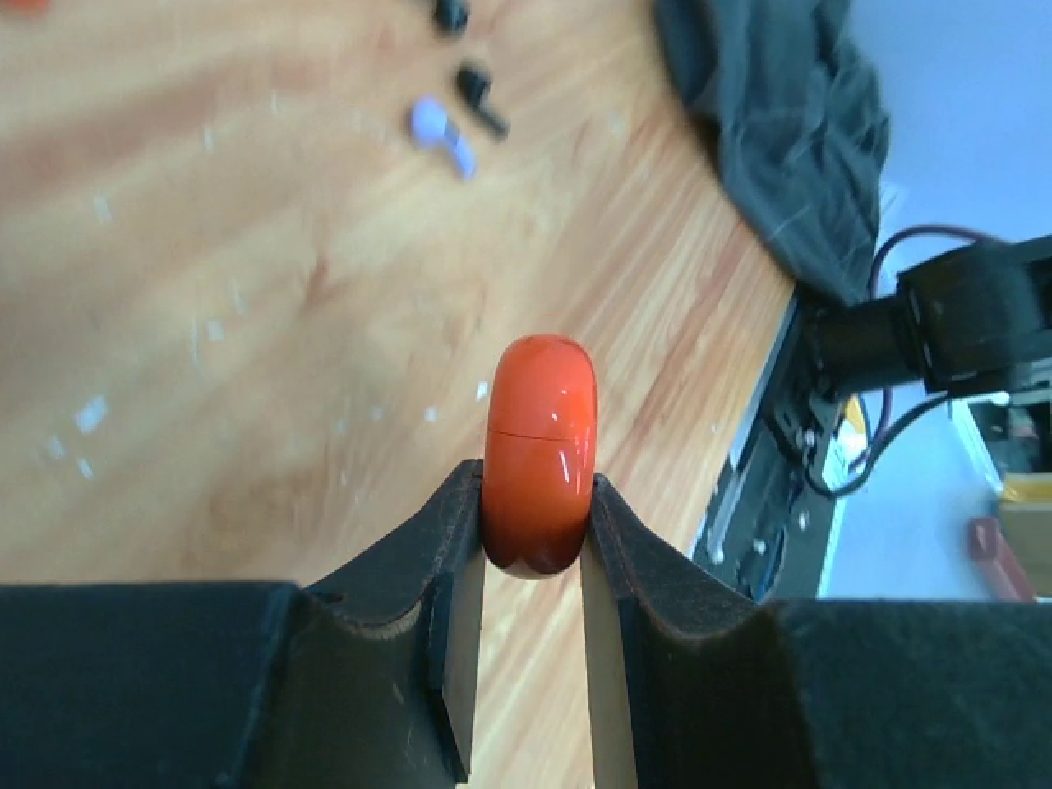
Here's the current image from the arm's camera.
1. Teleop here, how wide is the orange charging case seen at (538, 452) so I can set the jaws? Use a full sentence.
The real width of the orange charging case seen at (538, 452) is roughly 0.019 meters.
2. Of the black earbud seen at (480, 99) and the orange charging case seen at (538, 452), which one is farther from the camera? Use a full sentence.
Ranking the orange charging case seen at (538, 452) and the black earbud seen at (480, 99) by depth, the farther comes out as the black earbud.
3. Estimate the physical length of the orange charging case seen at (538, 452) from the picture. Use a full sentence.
Based on the photo, the length of the orange charging case seen at (538, 452) is estimated at 0.044 meters.
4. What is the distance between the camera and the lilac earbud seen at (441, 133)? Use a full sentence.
The image puts the lilac earbud seen at (441, 133) at a depth of 0.241 meters.
